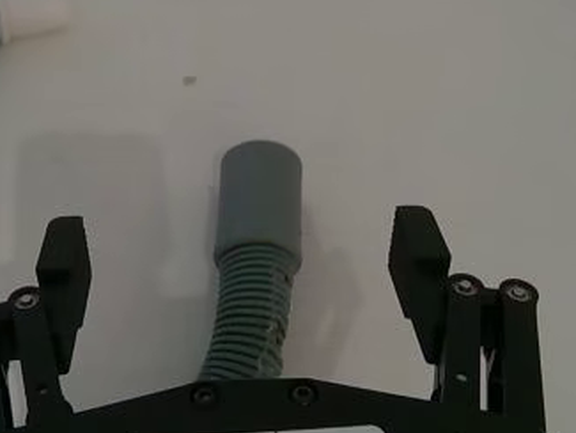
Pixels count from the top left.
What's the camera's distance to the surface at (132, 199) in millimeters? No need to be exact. The surface at (132, 199) is at a depth of 220 millimetres.
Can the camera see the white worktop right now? Yep
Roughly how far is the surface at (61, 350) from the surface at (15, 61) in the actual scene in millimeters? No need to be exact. A string stretched from the surface at (61, 350) to the surface at (15, 61) would measure 134 millimetres.
